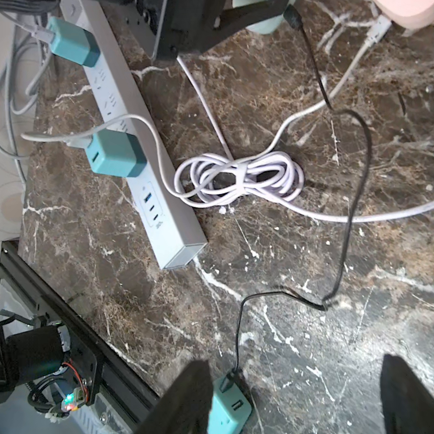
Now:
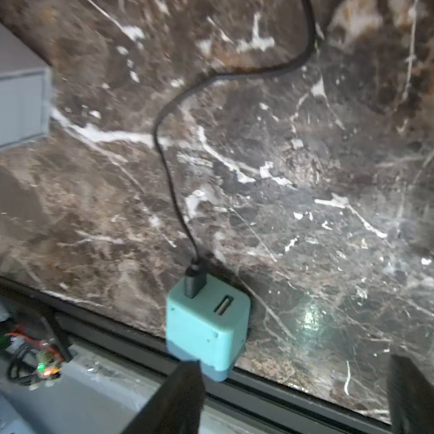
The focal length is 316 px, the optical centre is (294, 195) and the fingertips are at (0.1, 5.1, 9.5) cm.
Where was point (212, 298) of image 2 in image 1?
[232, 398]
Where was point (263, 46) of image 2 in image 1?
[306, 291]
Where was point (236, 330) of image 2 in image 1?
[238, 424]
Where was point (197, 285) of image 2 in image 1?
[228, 386]
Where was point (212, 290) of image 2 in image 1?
[233, 392]
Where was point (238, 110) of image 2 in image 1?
[286, 307]
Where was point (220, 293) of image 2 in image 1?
[237, 396]
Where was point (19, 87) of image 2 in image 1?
[191, 248]
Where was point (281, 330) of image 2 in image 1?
out of view
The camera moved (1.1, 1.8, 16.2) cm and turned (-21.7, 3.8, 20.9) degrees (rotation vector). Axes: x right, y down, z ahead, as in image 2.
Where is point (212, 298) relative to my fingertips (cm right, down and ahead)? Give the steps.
Same point in image 1: (232, 398)
Lens distortion: small, but non-square pixels can throw off triangulation
Depth by eye ≈ 16.7 cm
Right of the camera ≈ -4.3 cm
Down from the camera ≈ 5.1 cm
Offset = (right, down, depth) − fingertips = (-4.3, 5.1, 16.7) − (0.1, 5.1, 9.5) = (-4.4, 0.0, 7.2) cm
Is that point where the fingertips would close? no
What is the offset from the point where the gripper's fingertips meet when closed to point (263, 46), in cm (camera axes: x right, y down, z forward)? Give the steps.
Same point in image 1: (306, 291)
Lens distortion: small, but non-square pixels can throw off triangulation
Depth by eye ≈ 11.0 cm
Right of the camera ≈ -1.1 cm
Down from the camera ≈ -4.9 cm
Offset = (right, down, depth) − fingertips = (-1.1, -4.9, 11.0) − (0.1, 5.1, 9.5) = (-1.2, -10.0, 1.5) cm
Is that point where the fingertips would close? no
